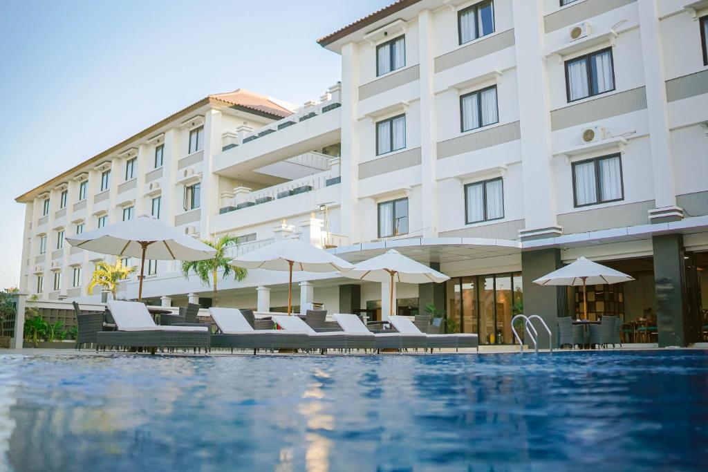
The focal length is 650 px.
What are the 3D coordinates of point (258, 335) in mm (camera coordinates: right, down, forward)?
(-1764, 1834, 12000)

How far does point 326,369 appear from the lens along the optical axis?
6.80 metres

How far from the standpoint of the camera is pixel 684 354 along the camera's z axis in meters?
11.2

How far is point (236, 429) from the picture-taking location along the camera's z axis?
8.48 feet

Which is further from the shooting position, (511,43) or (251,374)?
(511,43)

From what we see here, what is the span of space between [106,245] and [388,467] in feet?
48.8

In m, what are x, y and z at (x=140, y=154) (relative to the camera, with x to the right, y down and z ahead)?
(-13.21, -5.04, 40.22)

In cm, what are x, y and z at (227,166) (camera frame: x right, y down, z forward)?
(-646, -355, 3316)

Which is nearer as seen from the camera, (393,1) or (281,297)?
(393,1)

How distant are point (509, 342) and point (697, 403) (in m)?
20.5

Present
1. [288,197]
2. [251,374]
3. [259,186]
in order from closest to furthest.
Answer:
[251,374]
[288,197]
[259,186]

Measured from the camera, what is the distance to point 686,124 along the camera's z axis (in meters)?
18.6

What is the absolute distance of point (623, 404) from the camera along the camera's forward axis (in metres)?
3.38

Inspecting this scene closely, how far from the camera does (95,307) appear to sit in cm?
1925

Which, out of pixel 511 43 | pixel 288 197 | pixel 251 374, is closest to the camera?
pixel 251 374

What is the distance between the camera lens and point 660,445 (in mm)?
2268

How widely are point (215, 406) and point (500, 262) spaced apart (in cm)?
2067

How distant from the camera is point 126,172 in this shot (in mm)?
42219

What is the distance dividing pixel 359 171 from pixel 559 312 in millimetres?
10224

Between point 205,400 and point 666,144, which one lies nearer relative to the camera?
point 205,400

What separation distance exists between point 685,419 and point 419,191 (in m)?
22.0

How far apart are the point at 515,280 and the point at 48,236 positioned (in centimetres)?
3998

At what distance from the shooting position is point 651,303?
25.8 meters
